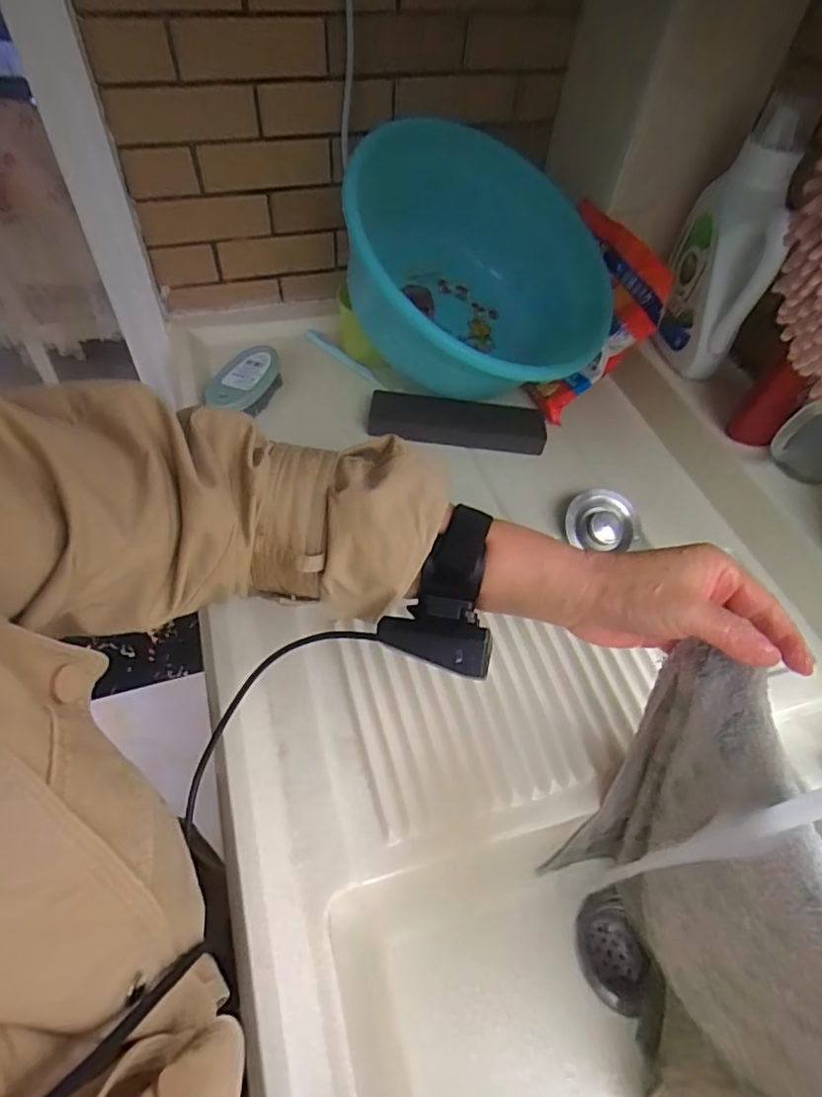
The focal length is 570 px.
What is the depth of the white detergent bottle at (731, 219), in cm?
60.7
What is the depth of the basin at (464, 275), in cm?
64.8
